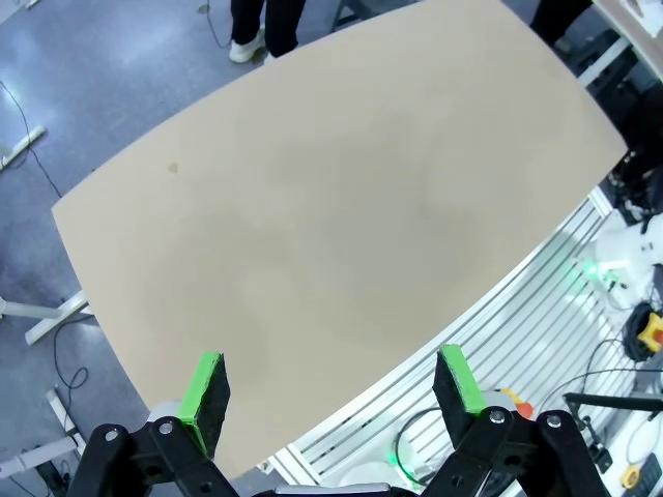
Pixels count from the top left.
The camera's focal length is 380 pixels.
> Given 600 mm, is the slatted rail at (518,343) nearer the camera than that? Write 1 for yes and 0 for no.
0
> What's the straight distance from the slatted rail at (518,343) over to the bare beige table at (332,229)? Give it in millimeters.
The real-world distance between the slatted rail at (518,343) and the bare beige table at (332,229) is approximately 490 mm.
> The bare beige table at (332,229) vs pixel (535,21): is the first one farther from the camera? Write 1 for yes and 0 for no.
0
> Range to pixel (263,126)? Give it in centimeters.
Relative to the camera, pixel (263,126) sits at a depth of 64.9 cm.
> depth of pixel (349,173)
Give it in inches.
Pixel (349,173) has a depth from the camera of 25.2 in.
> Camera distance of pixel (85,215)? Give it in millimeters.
Measured from the camera, pixel (85,215) is 590 mm away.
